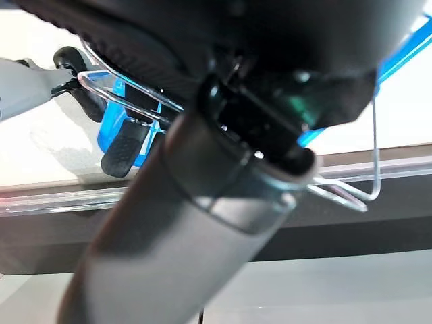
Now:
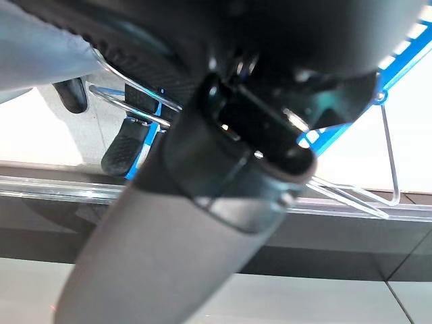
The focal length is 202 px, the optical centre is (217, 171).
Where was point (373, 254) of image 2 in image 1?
out of view
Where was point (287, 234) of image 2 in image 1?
[339, 209]
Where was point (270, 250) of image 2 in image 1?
[321, 229]
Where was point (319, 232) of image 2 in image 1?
[377, 201]
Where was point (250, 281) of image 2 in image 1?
[303, 266]
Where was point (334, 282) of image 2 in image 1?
[401, 256]
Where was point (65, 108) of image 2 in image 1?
[88, 117]
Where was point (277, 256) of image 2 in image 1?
[331, 235]
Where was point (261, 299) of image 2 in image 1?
[321, 284]
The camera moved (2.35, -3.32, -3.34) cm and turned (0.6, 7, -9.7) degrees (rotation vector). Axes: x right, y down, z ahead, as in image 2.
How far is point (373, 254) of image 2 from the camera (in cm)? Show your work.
In image 1: out of view, so can't triangulate
Depth by eye ~ 61.3 cm
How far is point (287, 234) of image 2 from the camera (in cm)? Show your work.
In image 1: (339, 209)
Lens distortion: small
Corrected for the turn = (339, 209) rotated by (-0.6, -7, 9.7) degrees = (300, 226)
Shift in x = 300 - 287 = 13 px
Pixels from centre = 300 - 217 = 83 px
Depth = (focal length * move right - pixels from centre * move ahead) / shift = (202 * 2.35 - 83 * (-3.34)) / 13 = (474.7 - (-277.22)) / 13 = 751.92 / 13 = 57.8 cm
